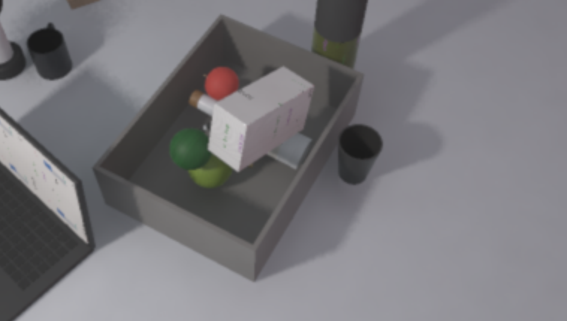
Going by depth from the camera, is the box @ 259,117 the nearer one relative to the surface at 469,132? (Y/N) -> Y
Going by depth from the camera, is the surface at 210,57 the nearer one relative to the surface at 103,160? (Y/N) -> N
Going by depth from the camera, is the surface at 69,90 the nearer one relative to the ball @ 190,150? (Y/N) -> N
